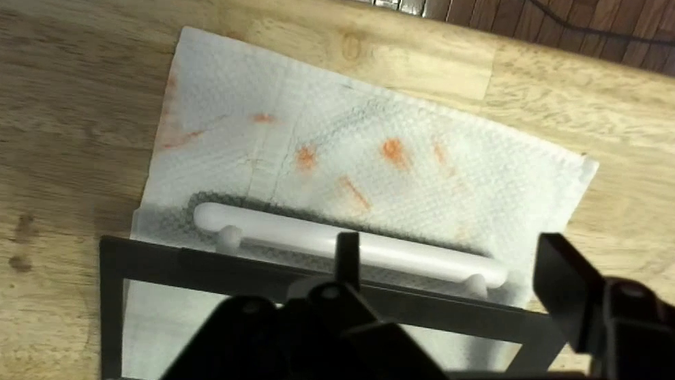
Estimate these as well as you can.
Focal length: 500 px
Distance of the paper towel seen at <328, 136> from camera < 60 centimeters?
yes
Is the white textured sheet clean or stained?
It is stained with several orange marks.
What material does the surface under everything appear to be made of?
Light-coloured wood
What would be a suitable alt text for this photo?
A robot gripper above a white bar-shaped handle and a black frame, with an orange-marked white sheet on a wooden surface.
